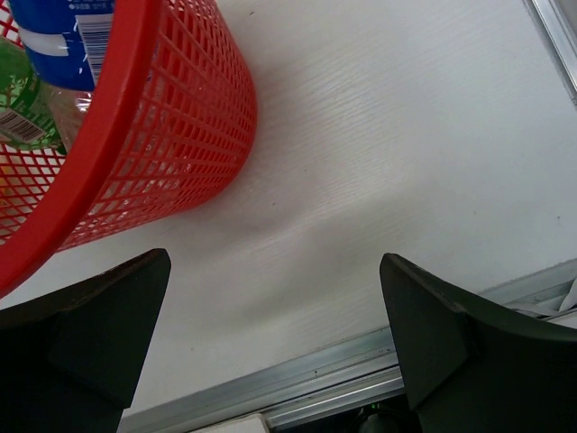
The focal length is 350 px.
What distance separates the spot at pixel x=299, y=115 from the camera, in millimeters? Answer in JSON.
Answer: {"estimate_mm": 301}
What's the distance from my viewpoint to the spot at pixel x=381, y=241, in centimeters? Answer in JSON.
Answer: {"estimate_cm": 29.2}
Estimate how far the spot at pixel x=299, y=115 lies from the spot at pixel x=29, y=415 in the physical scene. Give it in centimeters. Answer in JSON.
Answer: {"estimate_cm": 27.0}
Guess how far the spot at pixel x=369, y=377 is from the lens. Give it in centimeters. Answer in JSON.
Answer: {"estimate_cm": 30.2}
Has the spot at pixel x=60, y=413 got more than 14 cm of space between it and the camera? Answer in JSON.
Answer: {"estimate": false}
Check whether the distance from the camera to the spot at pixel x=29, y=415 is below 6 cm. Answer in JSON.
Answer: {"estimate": false}
